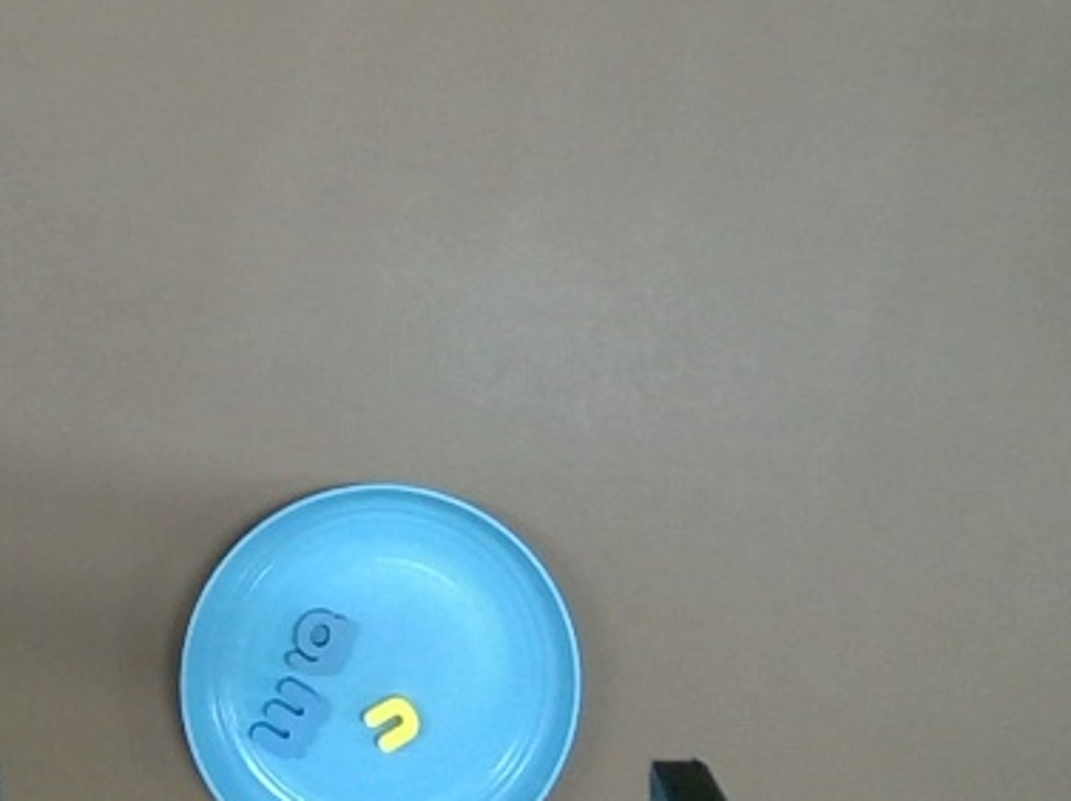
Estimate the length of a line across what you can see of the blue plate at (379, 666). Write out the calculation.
Real size: about 19.5 cm
Opposite edges: (183, 684), (578, 684)
Size in pixels = 578 - 183 = 395 px
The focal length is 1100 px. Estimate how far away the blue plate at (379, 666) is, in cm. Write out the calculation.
Distance = focal length * real size / size in pixels = 1100 * 19.5 / 395 = 54.3 cm
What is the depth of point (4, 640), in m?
0.558
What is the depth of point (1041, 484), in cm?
57.2
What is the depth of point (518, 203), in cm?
56.9
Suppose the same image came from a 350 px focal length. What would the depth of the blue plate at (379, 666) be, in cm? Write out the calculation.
Distance = focal length * real size / size in pixels = 350 * 19.5 / 395 = 17.3 cm
